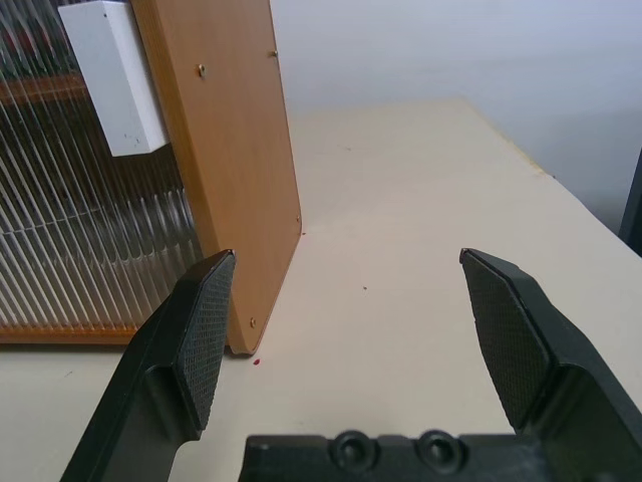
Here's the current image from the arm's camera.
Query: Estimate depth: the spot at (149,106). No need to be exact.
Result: 6 in.
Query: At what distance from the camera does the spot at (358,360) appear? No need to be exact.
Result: 8 in.
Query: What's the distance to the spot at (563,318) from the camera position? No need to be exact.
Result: 3 in.
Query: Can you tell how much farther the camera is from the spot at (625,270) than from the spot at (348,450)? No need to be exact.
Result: 8 in.
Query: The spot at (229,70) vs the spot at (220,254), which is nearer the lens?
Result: The spot at (220,254).
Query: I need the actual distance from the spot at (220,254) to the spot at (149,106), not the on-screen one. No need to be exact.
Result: 3 in.
